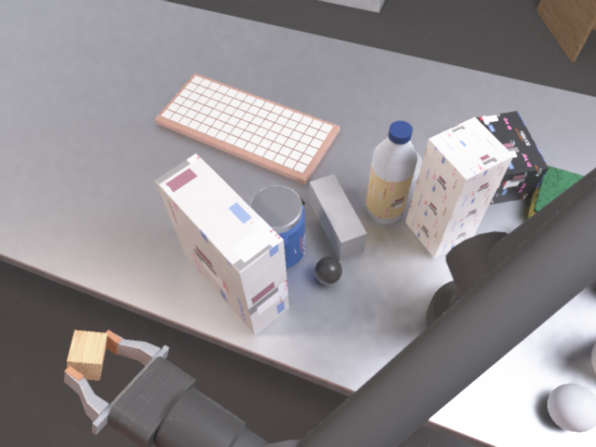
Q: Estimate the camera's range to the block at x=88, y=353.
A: 57.2 cm
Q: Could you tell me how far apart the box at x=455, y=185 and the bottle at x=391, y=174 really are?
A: 9.7 cm
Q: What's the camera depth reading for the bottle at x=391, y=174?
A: 73.7 cm
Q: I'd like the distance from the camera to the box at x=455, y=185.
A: 66.9 cm
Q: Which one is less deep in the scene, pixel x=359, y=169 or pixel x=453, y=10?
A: pixel x=359, y=169
